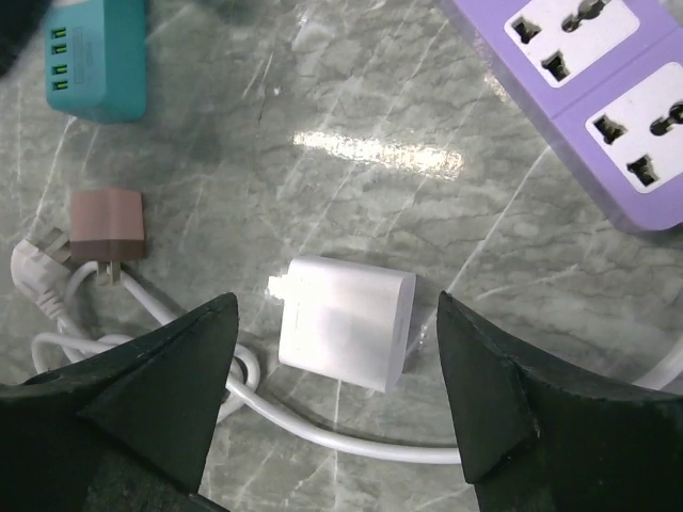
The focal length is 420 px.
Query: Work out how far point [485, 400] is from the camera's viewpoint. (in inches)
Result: 3.7
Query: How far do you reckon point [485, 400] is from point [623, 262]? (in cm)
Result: 12.0
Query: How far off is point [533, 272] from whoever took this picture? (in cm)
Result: 18.9
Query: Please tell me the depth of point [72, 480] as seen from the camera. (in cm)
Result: 6.6
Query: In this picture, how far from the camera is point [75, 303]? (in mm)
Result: 295
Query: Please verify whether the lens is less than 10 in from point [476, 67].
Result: yes
